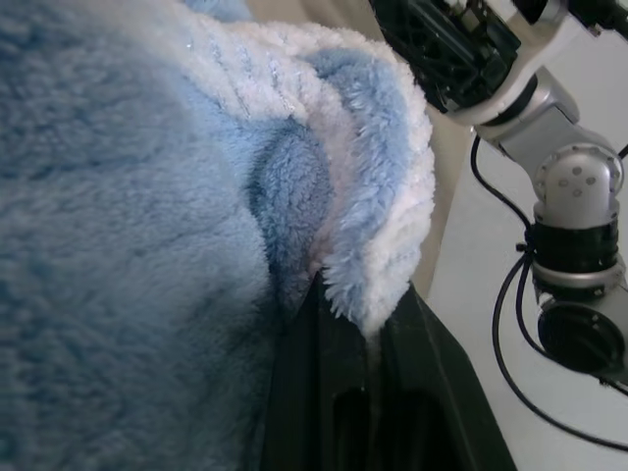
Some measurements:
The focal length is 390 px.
**Pixel [319, 383] closer than 10cm to the lens?**
Yes

**Find the distance between pixel [290, 218] and the camera. Roughly is fine.**
8cm

**How much more depth does pixel [427, 50] have than pixel [166, 445]? Roughly is fine.**
15cm

**From the camera's viewpoint, is pixel [187, 368] closer in than pixel [442, 45]?**
Yes

**Length of the straight line joining pixel [166, 445] and pixel [438, 79]? Roughly is fine.**
23cm

